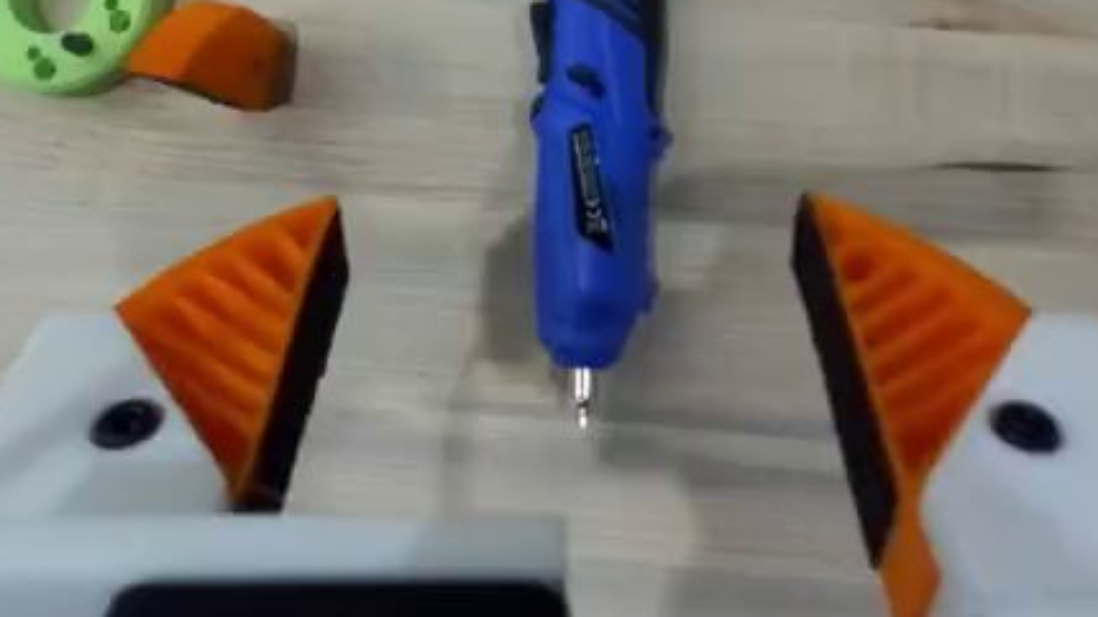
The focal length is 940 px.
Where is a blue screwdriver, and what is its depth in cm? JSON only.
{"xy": [600, 16], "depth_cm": 37.8}
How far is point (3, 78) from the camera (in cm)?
40.7
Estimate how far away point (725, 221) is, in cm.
40.7
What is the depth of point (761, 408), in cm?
40.0
